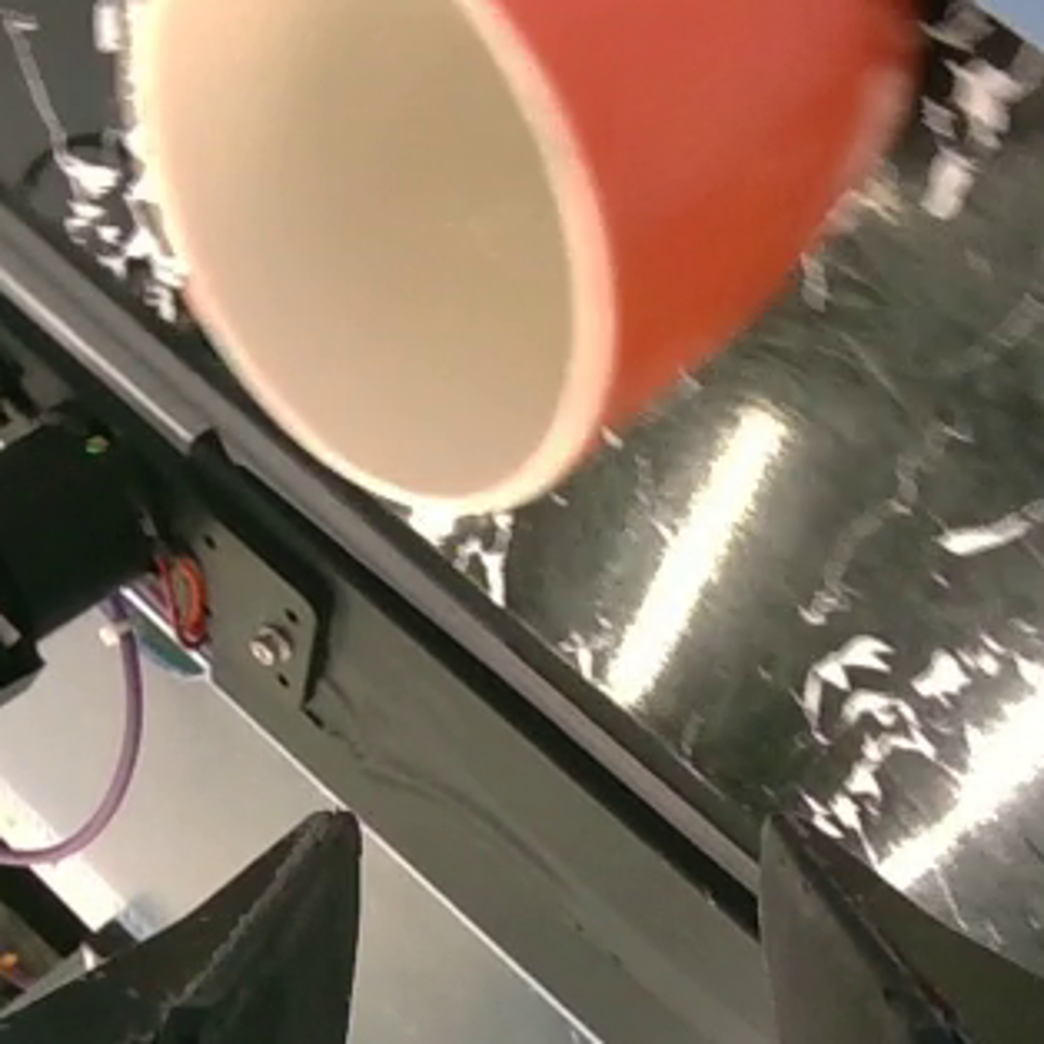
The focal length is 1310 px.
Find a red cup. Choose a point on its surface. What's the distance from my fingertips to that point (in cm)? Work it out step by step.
Where the fingertips would meet: at (556, 836), depth ~ 14.9 cm
Red cup: at (400, 88), depth ~ 18.4 cm
Ahead = object depth - fingertip depth = 18.4 - 14.9 = 3.5 cm
Right of the fingertips ~ -2.2 cm
Down from the fingertips ~ -10.1 cm
Total distance = sqrt(ahead**2 + right**2 + down**2) = sqrt(3.5**2 + (-2.2)**2 + (-10.1)**2) = 10.9 cm
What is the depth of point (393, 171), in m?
0.193
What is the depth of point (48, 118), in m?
0.380
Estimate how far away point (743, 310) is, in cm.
18.5
